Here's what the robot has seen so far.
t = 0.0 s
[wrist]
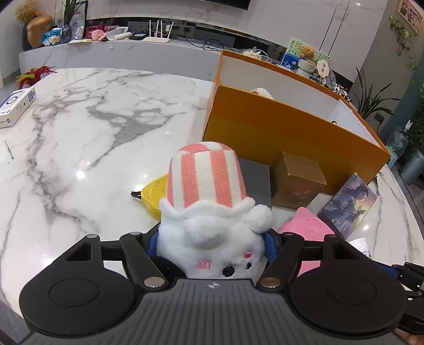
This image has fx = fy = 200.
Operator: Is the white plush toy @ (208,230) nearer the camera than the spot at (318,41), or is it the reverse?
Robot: white plush toy @ (208,230)
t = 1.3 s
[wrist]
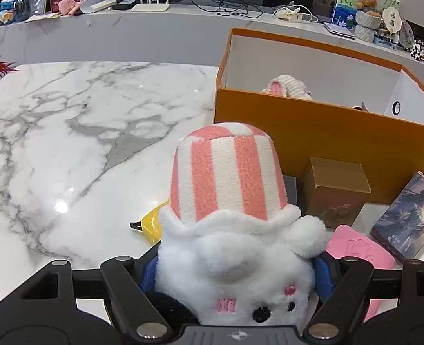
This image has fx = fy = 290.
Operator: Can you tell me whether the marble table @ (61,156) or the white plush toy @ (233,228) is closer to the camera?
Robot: white plush toy
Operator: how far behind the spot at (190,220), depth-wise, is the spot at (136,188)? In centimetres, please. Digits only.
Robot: 20.0
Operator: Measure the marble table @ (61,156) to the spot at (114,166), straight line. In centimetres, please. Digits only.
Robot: 7.9
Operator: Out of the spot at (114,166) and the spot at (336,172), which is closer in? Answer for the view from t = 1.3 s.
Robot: spot at (336,172)
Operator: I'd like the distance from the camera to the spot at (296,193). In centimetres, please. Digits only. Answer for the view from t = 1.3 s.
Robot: 27.3
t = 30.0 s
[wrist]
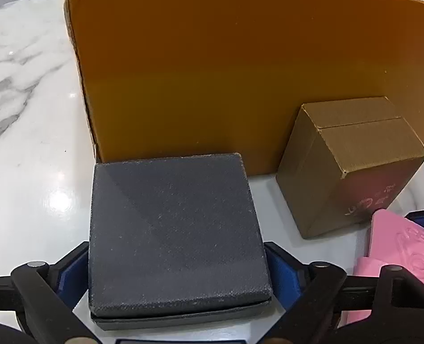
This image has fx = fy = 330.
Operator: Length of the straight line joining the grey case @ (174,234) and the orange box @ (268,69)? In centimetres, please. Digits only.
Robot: 7.5
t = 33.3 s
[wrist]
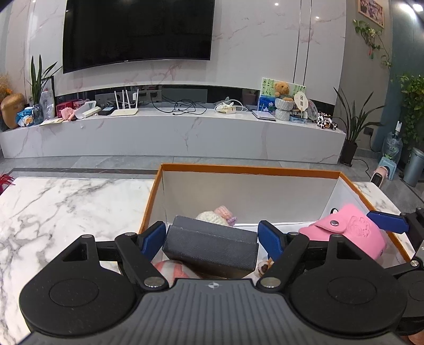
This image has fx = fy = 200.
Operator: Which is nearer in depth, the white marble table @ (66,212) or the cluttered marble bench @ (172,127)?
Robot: white marble table
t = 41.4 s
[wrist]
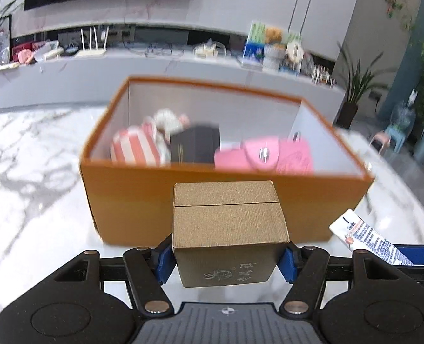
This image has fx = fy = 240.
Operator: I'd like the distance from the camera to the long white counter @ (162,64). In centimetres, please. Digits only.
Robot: 127.6
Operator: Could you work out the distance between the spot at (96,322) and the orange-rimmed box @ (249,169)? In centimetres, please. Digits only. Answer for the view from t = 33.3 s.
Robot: 25.5
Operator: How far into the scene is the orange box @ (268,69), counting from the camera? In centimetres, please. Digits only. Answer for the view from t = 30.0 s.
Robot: 13.1
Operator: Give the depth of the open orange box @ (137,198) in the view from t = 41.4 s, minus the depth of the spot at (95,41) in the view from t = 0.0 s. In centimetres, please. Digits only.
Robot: -87.4
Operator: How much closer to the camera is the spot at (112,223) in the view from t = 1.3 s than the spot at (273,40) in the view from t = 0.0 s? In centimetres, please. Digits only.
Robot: 99.1
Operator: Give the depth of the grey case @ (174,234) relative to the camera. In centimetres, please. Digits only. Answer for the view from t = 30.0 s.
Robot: 12.4
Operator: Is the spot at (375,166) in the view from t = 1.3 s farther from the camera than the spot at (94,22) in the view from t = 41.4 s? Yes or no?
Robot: No
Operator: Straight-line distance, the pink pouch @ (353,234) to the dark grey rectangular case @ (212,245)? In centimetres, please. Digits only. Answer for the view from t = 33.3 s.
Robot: 14.2
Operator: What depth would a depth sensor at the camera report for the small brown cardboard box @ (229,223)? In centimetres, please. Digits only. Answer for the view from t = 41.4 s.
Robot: 11.1
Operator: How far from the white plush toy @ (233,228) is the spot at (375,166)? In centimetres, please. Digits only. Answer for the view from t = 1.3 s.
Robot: 23.6
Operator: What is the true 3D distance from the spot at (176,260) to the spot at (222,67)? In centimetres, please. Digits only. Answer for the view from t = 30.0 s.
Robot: 7.5
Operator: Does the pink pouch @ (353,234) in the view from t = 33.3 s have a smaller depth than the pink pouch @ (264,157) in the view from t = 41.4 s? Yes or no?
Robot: Yes
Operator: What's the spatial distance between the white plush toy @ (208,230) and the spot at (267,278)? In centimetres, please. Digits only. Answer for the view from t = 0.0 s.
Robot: 4.3
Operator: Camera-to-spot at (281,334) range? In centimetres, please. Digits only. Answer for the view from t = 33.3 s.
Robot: 3.7
